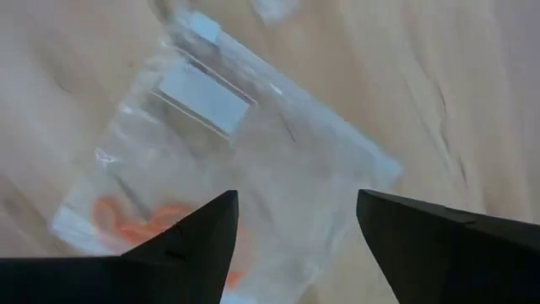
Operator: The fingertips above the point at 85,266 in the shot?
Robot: yes
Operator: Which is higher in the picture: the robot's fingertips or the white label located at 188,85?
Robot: the white label located at 188,85
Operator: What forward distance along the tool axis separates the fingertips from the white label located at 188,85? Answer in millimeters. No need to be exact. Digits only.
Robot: 61
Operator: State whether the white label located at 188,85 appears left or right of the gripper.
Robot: left
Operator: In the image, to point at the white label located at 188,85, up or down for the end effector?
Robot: up
